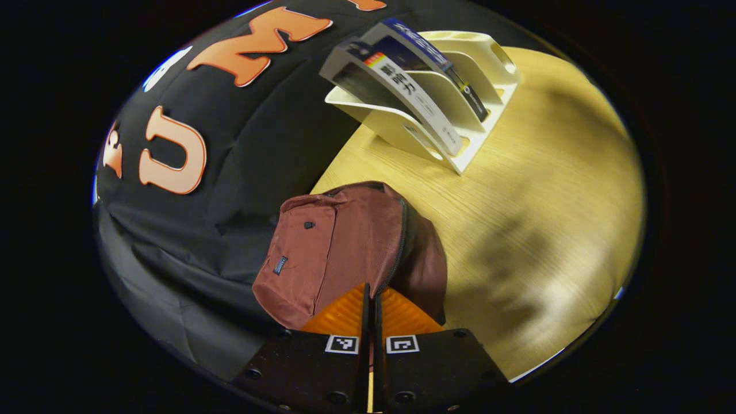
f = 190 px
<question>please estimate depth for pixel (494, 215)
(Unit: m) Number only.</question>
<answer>0.187</answer>
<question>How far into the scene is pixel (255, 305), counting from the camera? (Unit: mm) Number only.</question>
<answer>478</answer>
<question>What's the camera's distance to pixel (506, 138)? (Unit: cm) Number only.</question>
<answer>19.6</answer>
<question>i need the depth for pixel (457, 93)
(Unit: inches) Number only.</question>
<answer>6.5</answer>
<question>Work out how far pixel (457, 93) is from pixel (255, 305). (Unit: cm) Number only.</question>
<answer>80.9</answer>
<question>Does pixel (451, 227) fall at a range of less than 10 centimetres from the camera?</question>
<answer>No.</answer>
